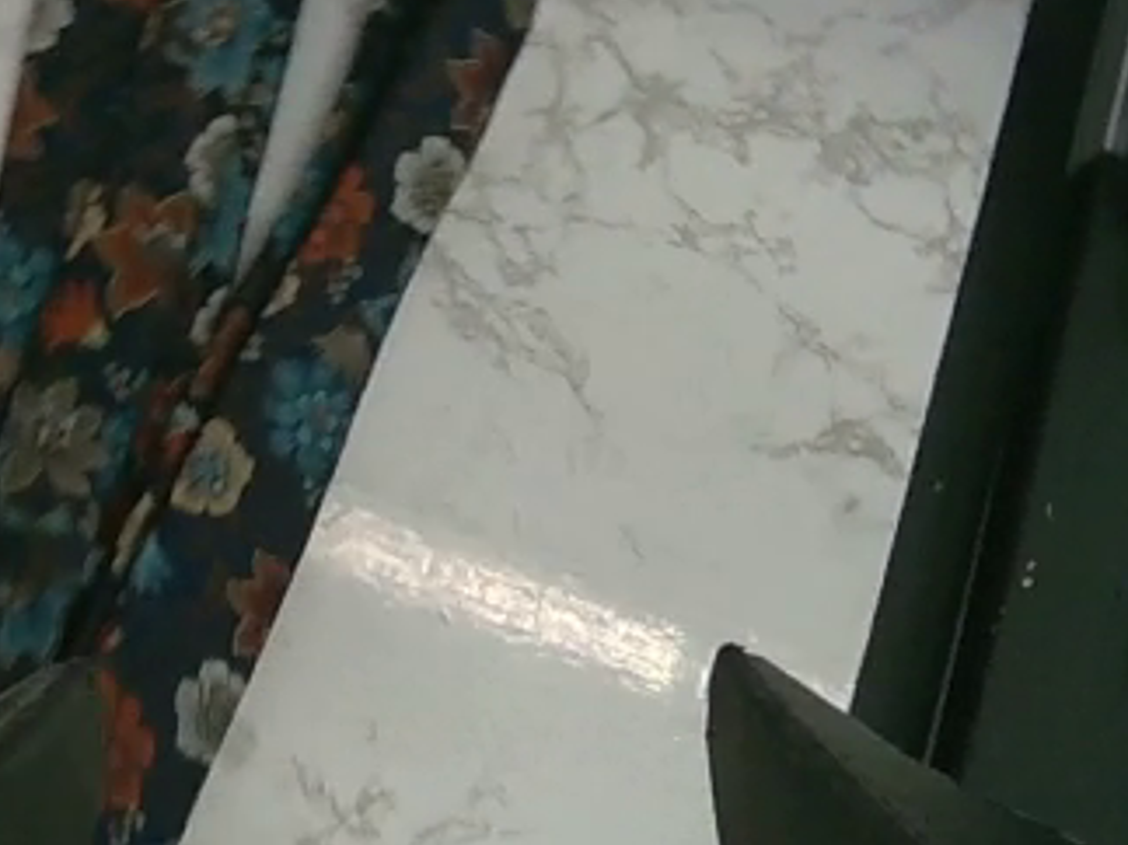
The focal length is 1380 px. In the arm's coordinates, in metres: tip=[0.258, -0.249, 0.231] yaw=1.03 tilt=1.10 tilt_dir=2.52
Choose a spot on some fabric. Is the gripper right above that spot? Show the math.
Fabric: pixel (158, 385)
Spot straight below the gripper: (265, 772)
Error right in the image ≈ -0.032 m
Error up in the image ≈ 0.101 m
Image right, in the arm's axes = (cos(yaw), sin(yaw)) = (cos(1.03), sin(1.03)) = (0.515, 0.857)
Image up, in the arm's axes = (-sin(yaw), cos(yaw)) = (-0.857, 0.515)
Move = error right × image right + error up × image up = -0.032 × (0.515, 0.857) + 0.101 × (-0.857, 0.515) = (-0.103, 0.025) m
New position = tip + move = (0.258, -0.249) + (-0.103, 0.025) = (0.155, -0.224) m
Distance to move = √((-0.103)² + 0.025²) = 0.106 m
Lined up (within 0.02 m)? 0.106 ≥ 0.02, so no
